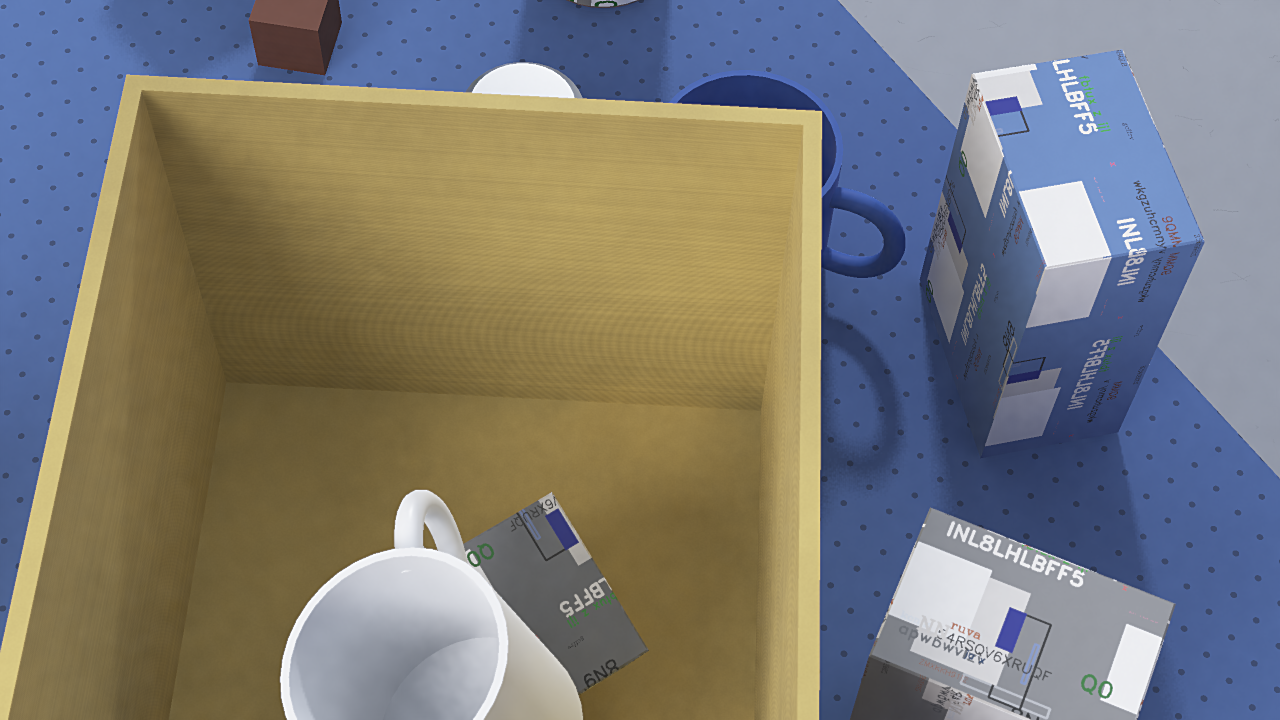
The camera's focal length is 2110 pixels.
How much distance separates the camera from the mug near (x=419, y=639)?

Approximately 781 mm.

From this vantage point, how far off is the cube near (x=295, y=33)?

Approximately 1040 mm.

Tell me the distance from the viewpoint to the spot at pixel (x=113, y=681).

Approximately 788 mm.

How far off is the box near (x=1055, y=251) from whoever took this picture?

Approximately 829 mm.

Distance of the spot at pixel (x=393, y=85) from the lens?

Approximately 1063 mm.

